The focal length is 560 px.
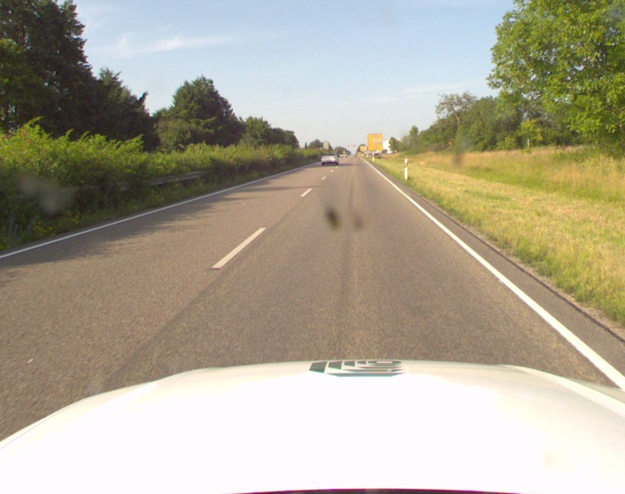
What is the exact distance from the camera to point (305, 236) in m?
10.5

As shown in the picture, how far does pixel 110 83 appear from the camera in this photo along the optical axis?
65.4 meters

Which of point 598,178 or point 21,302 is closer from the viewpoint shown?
point 21,302

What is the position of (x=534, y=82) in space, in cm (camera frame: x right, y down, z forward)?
(1061, -763, 2515)

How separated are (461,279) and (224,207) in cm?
1078

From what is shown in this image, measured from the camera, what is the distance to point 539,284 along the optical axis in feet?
20.8

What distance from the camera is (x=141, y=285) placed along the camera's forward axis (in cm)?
686

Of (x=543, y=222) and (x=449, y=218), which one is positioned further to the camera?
(x=449, y=218)

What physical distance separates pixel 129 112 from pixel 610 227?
206 feet

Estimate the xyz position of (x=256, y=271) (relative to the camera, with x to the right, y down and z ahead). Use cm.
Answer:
(-70, 28, 755)

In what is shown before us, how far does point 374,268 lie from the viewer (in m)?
7.43

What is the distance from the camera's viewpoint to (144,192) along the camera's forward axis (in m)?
17.5

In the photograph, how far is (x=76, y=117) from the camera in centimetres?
5299

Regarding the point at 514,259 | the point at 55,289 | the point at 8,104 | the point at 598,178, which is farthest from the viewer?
the point at 8,104

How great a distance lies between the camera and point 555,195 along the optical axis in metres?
17.2

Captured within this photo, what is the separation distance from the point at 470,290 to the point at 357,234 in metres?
4.41

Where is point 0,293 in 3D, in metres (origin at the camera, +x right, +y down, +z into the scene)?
(-3.47, 0.47, 6.71)

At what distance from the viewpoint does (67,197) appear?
13.3 m

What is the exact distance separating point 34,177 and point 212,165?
14835 millimetres

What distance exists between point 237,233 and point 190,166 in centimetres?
1340

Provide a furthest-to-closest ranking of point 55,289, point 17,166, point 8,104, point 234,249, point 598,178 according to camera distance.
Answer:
point 8,104 > point 598,178 > point 17,166 > point 234,249 > point 55,289

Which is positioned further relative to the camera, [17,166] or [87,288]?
[17,166]

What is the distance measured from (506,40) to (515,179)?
6.11 metres
